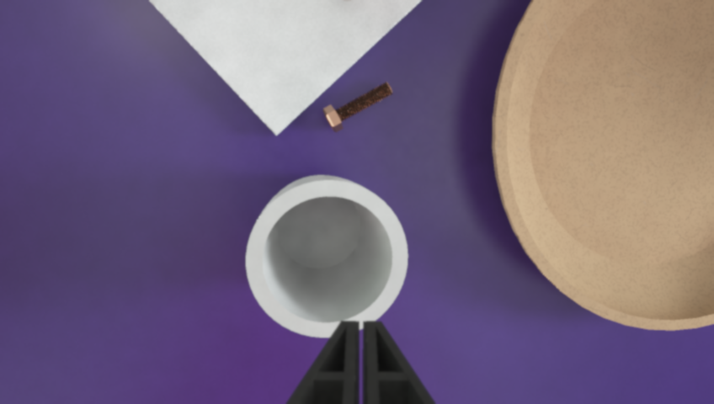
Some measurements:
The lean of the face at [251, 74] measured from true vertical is 90°.
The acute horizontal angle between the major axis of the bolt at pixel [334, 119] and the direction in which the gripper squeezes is 28°.
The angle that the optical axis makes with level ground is 79°.
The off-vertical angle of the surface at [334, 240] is 90°.
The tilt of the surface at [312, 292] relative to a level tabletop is 87°.
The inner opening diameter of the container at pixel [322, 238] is 4.0 centimetres.
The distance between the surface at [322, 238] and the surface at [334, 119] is 4.9 centimetres.
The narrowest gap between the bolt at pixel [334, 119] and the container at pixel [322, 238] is 1.8 centimetres.
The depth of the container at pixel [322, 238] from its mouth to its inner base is 5.0 centimetres.
